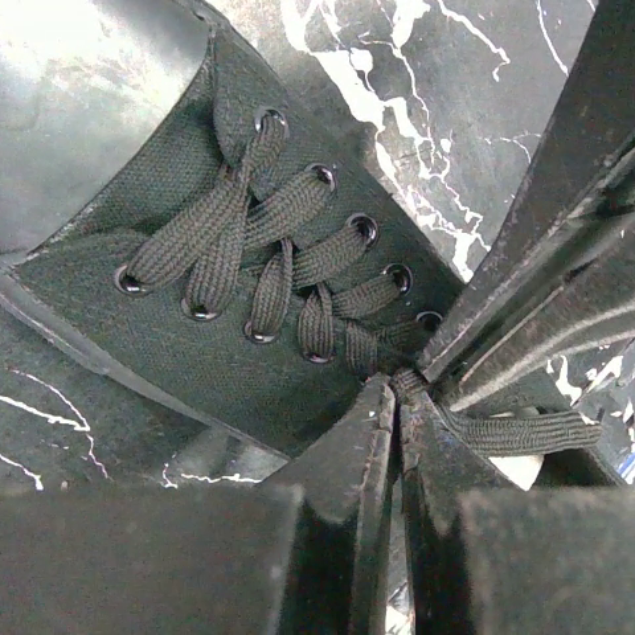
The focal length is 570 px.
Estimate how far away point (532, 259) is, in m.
0.108
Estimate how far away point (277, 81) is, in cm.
14.2
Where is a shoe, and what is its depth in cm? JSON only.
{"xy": [160, 214], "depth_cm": 12.9}
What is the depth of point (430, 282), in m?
0.159
